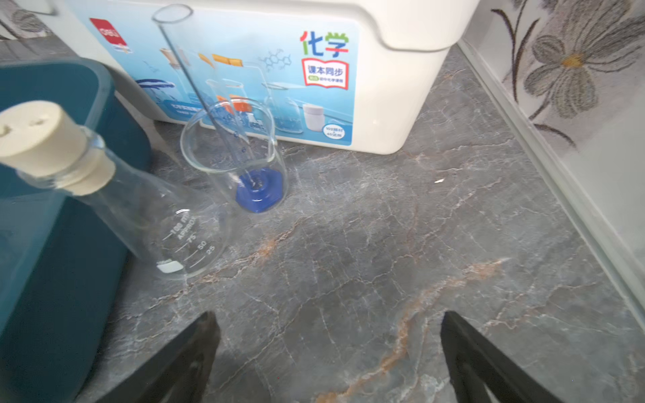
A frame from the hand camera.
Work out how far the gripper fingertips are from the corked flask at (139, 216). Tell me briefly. 11.3 centimetres from the fingertips.
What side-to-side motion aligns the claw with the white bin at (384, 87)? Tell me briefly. For the white bin at (384, 87): 3.6 centimetres right.
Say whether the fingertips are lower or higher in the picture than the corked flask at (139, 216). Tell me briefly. In the picture, the fingertips appear lower than the corked flask at (139, 216).
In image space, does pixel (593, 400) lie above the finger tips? No.
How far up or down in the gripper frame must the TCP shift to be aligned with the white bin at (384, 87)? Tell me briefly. 8.0 centimetres up in the wrist view.
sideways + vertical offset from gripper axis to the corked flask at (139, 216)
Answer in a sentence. Move the gripper 10.2 centimetres left and 2.4 centimetres up.
